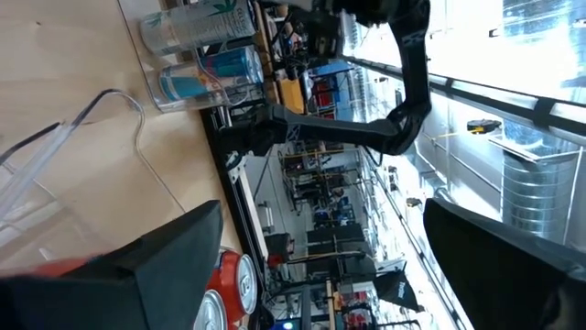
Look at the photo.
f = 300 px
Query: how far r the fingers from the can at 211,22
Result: 32.8 cm
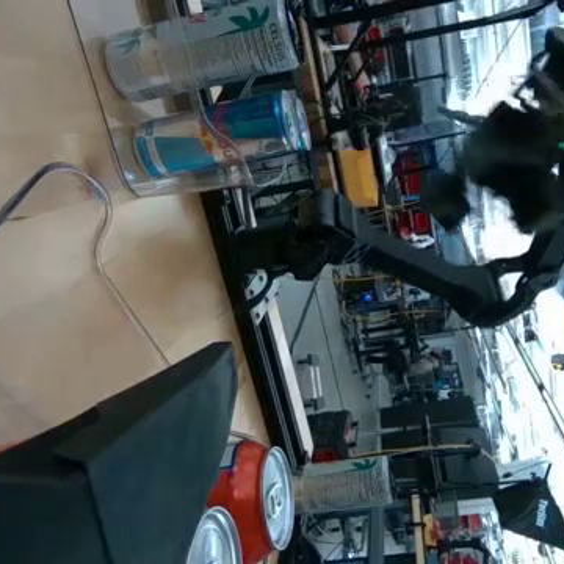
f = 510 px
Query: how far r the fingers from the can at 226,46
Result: 32.7 cm
